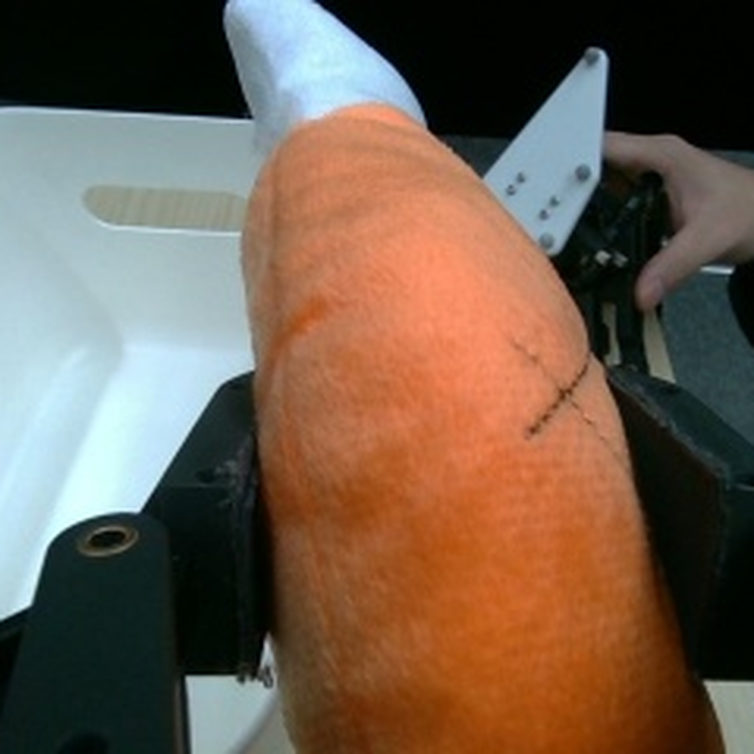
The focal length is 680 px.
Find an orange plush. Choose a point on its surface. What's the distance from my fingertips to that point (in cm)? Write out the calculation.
Where the fingertips would meet: at (444, 422), depth ≈ 11.4 cm
Orange plush: at (475, 633), depth ≈ 6.6 cm
Forward = object depth - fingertip depth = 6.6 - 11.4 = -4.8 cm
Right of the fingertips ≈ -0.1 cm
Down from the fingertips ≈ 1.7 cm
Straight-line distance = √(forward² + right² + down²) = √((-4.8)² + (-0.1)² + 1.7²) = 5.1 cm
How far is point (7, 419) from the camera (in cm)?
34.8
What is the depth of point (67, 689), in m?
0.049
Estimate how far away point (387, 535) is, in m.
0.070
